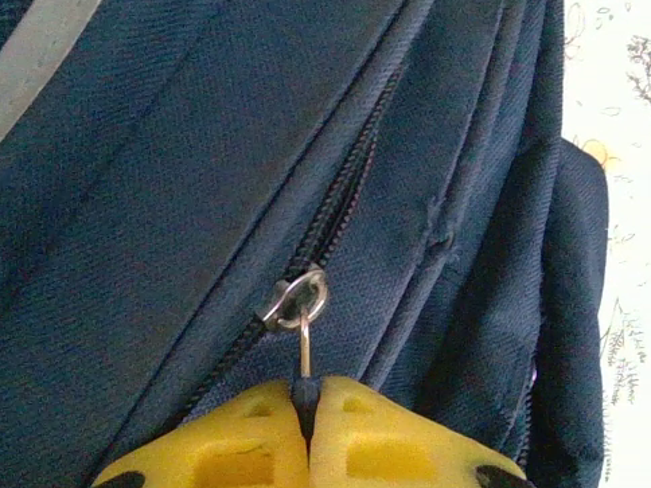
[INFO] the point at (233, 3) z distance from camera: 10.2 cm.
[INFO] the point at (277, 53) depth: 10.1 cm.
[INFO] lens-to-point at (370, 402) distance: 8.3 cm.
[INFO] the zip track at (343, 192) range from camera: 10.2 cm.
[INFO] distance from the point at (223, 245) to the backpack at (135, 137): 2.6 cm.
